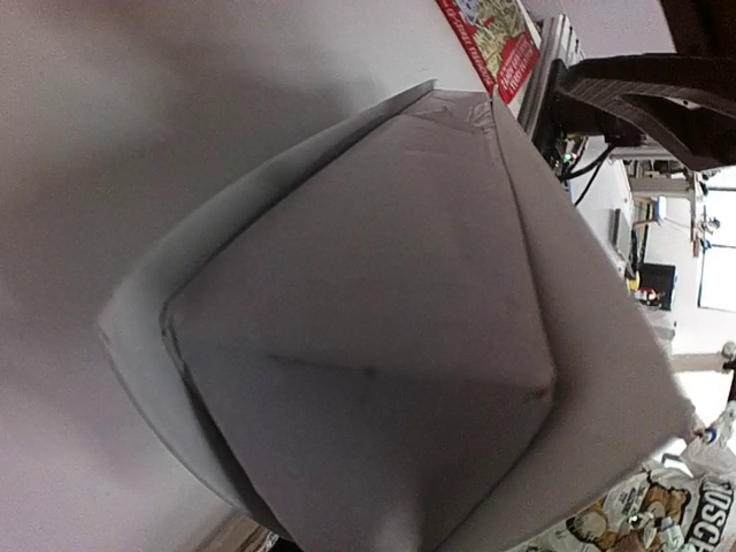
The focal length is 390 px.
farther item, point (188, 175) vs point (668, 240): Point (668, 240)
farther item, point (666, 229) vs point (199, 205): Point (666, 229)
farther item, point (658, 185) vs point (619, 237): Point (658, 185)
